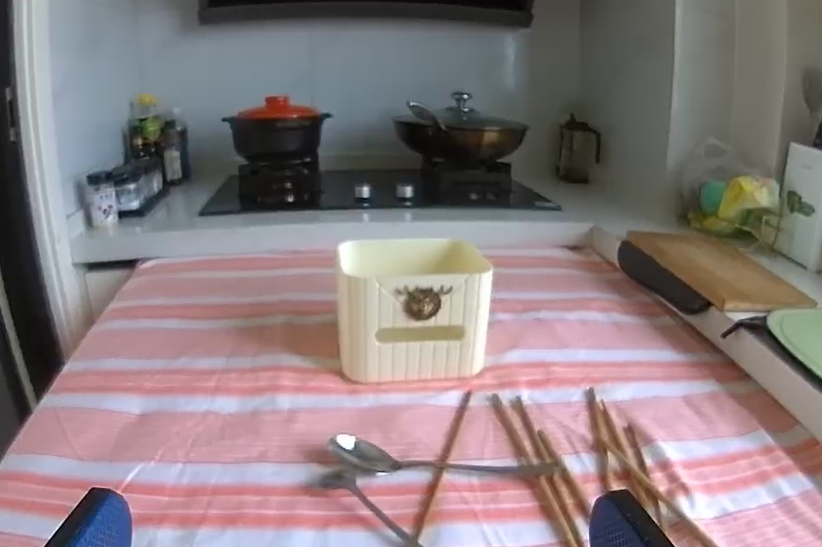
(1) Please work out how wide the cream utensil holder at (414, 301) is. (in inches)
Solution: About 6.3 in across.
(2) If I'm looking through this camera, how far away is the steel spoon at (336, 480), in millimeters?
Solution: 458 mm, roughly.
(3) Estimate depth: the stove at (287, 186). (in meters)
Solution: Maybe 1.167 m.
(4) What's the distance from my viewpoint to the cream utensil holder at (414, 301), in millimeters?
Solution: The camera is 555 mm from the cream utensil holder at (414, 301).
